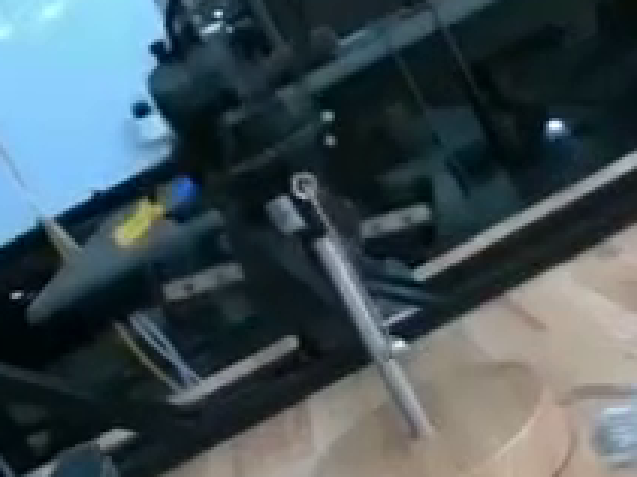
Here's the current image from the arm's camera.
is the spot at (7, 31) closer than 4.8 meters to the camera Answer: Yes.
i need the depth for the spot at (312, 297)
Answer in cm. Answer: The spot at (312, 297) sits about 55 centimeters away.
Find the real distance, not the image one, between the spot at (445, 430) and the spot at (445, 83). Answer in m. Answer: Around 0.65 meters, point to point.
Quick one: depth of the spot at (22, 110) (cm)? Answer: Around 297 centimeters.
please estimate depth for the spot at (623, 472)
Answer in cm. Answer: Its depth is about 46 centimeters.
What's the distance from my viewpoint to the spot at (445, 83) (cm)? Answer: That's 109 centimeters.
